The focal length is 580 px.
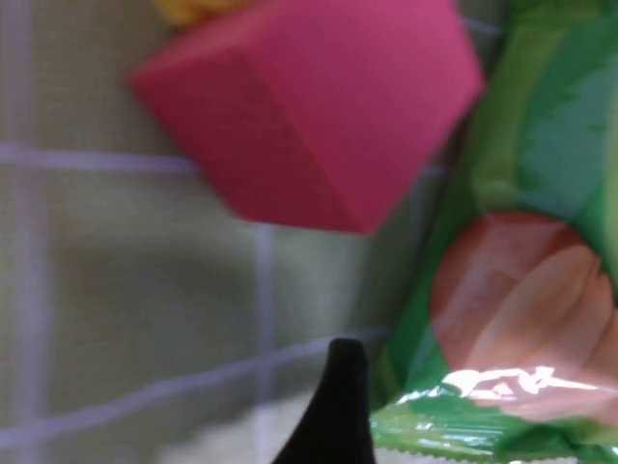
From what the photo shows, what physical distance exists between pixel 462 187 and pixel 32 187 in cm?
10.0

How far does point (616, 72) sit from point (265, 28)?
94 millimetres

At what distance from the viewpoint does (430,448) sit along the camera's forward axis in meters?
0.15

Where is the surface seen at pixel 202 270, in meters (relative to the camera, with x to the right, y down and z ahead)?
(-0.019, 0.006, 0.107)

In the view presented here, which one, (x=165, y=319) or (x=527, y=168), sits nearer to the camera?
(x=165, y=319)

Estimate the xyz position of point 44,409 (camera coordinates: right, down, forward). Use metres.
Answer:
(-0.040, 0.026, 0.090)

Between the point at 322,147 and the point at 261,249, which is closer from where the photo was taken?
the point at 322,147

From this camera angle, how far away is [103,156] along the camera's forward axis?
94 mm

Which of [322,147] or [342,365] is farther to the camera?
[342,365]

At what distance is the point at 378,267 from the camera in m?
0.14

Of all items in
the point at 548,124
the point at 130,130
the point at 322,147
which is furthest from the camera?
the point at 548,124

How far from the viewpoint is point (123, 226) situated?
9.6cm

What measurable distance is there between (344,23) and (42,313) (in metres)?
0.06

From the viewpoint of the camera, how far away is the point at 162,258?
0.10 metres

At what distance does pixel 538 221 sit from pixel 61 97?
3.95 inches

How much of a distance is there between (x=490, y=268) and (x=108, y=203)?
8.3 centimetres

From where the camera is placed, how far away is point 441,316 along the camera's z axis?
0.440 ft

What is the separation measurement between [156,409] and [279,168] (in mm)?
49

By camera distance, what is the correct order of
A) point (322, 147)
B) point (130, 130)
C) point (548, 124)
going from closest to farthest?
point (322, 147) < point (130, 130) < point (548, 124)

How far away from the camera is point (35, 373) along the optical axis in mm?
88

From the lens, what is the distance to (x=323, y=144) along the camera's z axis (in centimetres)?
7.6

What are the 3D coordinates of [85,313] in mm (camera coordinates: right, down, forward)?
(-35, 12, 93)

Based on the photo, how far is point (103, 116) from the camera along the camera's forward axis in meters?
0.09
